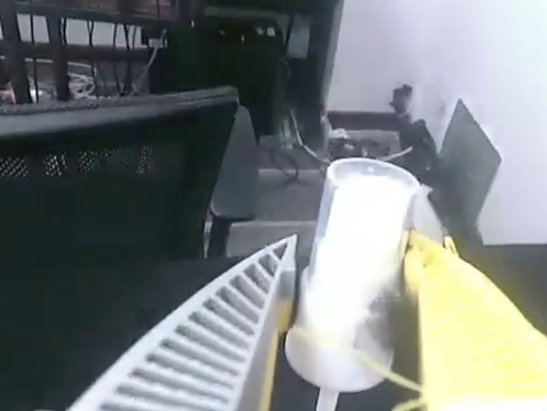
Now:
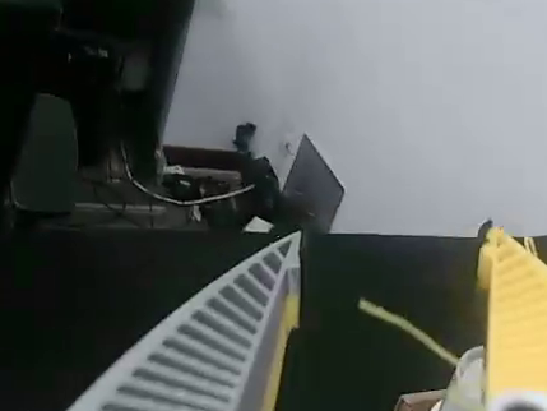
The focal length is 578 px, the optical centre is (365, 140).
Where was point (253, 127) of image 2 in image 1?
[409, 88]
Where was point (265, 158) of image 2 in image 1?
[422, 121]
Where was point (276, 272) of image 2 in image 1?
on the gripper
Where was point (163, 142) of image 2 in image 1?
[327, 108]
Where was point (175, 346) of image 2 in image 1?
on the gripper
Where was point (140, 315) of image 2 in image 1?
hidden
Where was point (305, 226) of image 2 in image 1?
[464, 189]
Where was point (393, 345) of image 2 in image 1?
hidden
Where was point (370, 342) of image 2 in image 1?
hidden
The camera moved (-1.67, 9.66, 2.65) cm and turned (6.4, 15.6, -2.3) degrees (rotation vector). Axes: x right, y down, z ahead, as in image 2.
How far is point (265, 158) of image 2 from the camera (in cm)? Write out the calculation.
Same point in image 1: (422, 121)
Lens distortion: small
Without the rotation = (422, 121) rotated by (-6.4, -15.6, 2.3) degrees = (263, 185)
Disparity in y = 185 − 158 = 27 px
Pixels from centre = 185 − 140 = 45 px
Depth = (focal length × move down − pixels from centre × move ahead) / disparity = (578 × 9.66 − 45 × 2.65) / 27 = (5583.48 − 119.25) / 27 = 5464.23 / 27 = 202.4 cm
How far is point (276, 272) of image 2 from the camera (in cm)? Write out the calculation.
Same point in image 1: it moves with the camera, so can't triangulate
Depth ≈ 11.3 cm
